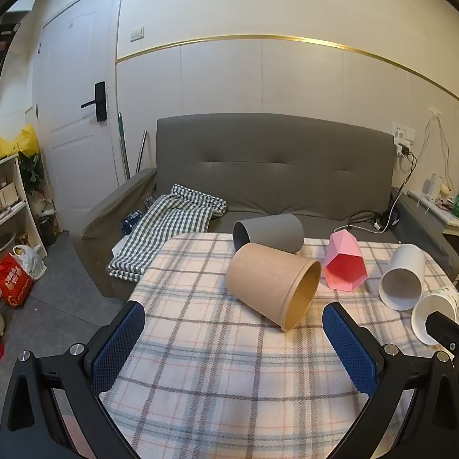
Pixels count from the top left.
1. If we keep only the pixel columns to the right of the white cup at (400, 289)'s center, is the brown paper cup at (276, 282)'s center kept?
No.
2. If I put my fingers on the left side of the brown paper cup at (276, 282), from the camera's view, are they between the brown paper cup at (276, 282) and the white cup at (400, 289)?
No.
